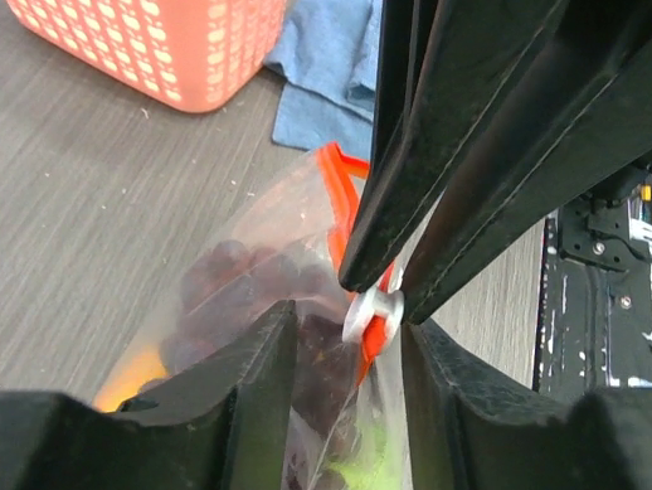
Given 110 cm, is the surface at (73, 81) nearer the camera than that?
Yep.
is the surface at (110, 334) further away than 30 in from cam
Nope.
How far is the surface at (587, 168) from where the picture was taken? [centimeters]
Close to 7.8 cm.
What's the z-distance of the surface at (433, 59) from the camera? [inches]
The camera is 2.9 in from the surface at (433, 59).
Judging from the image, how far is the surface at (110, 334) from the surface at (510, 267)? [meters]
Best guess: 0.338 m.
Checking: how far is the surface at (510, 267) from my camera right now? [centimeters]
Looks like 44.2 cm.
